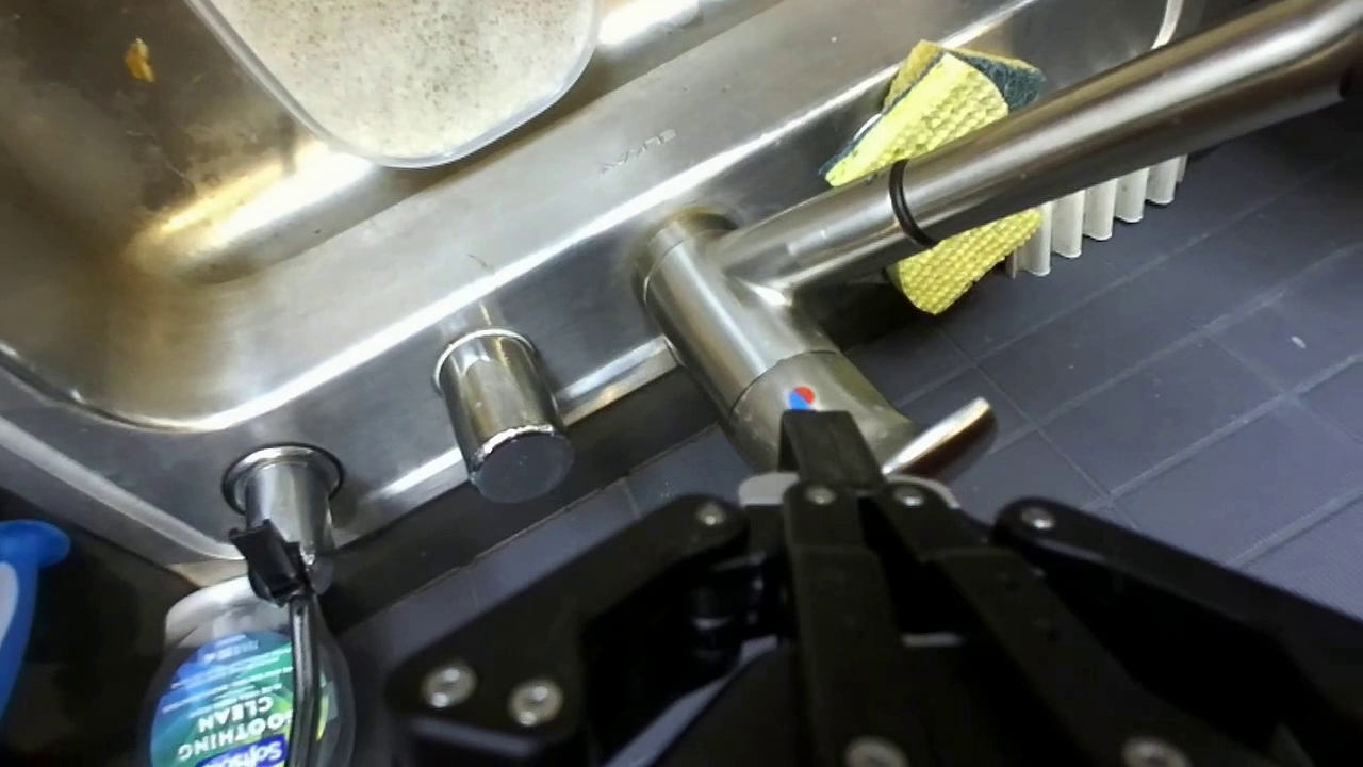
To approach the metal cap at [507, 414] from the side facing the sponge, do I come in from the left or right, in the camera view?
Right
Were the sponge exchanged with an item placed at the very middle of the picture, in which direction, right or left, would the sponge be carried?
Left
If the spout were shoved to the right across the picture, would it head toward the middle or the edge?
The edge
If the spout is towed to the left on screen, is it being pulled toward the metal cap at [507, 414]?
Yes
